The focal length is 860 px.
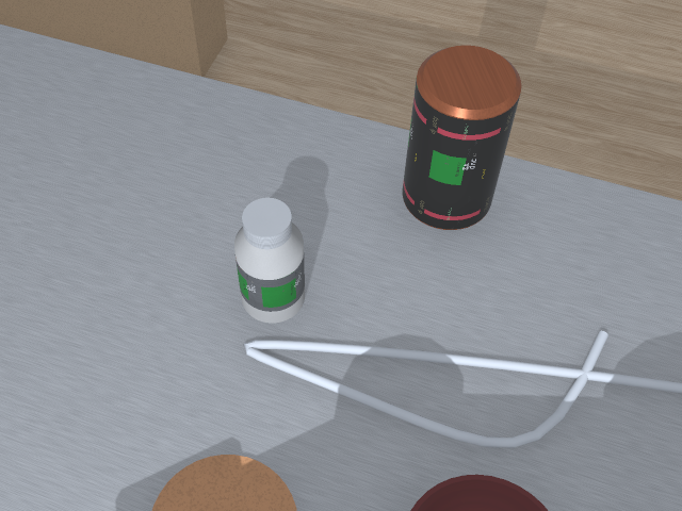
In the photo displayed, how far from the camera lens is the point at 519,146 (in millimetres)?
1772

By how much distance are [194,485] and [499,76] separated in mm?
315

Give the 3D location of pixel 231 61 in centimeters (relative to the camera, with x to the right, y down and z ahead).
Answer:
(-24.3, -43.2, 190.3)

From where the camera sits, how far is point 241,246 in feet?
1.75

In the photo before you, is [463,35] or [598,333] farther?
[463,35]

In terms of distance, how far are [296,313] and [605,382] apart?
20.6cm

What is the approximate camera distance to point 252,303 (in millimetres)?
568

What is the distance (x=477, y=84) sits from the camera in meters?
0.54

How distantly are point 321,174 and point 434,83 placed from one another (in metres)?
0.14

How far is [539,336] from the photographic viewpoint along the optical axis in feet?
1.90

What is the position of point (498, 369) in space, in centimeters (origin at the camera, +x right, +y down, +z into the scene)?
(10.2, 7.4, 56.5)

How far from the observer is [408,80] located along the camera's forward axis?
1.88 metres

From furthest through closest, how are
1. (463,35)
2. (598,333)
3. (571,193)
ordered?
(463,35) → (571,193) → (598,333)

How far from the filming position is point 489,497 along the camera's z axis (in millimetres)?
502

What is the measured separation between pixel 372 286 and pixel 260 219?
0.12m

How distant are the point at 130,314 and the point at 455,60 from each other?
0.27 m

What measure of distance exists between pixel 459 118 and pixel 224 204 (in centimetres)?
19.8

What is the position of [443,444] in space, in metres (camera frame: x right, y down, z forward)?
(0.063, 0.117, 0.534)

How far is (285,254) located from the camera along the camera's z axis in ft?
1.73

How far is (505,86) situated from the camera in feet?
1.78

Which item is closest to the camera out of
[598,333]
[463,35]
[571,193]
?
[598,333]

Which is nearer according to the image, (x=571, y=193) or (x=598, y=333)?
(x=598, y=333)
